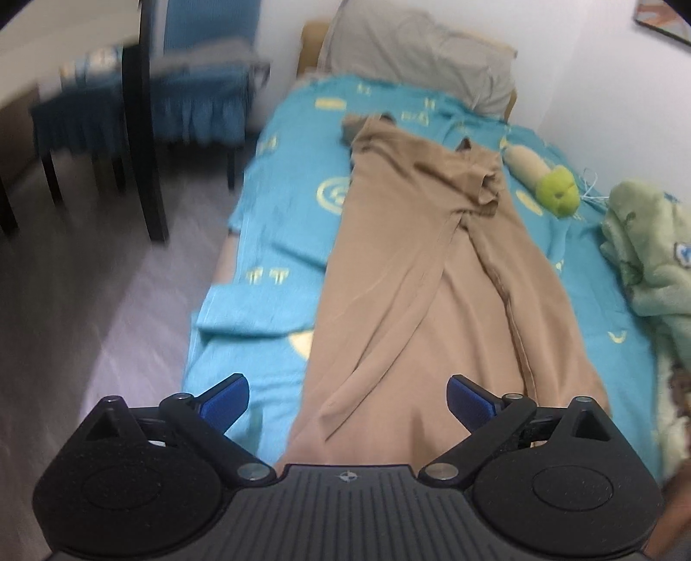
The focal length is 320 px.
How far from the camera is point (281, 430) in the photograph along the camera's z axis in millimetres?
199

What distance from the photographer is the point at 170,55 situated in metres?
0.70

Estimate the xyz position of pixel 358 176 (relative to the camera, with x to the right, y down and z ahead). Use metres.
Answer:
(0.012, -0.157, 0.387)

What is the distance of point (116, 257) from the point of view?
742 mm

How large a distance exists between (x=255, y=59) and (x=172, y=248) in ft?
2.10

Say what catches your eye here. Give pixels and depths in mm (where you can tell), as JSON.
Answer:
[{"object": "crumpled pale green blanket", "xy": [648, 250]}, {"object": "turquoise bed sheet", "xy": [280, 172], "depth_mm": 411}, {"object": "grey pillow", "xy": [414, 48], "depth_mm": 780}, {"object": "dark table leg", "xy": [144, 129], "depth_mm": 541}]

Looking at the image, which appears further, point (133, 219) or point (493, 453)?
point (133, 219)

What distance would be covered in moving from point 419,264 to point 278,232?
0.15 meters

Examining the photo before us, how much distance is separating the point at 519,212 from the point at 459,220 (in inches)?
7.82

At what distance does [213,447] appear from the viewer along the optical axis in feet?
0.22

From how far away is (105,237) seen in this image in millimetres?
775

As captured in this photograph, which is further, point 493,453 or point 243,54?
point 243,54

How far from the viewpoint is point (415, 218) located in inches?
14.02

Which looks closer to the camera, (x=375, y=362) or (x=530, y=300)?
(x=375, y=362)

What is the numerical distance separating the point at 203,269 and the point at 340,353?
682mm

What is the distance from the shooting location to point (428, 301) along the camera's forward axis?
11.11 inches

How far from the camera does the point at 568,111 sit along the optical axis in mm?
976

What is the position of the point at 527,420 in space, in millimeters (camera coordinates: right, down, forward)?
(52, 35, 79)
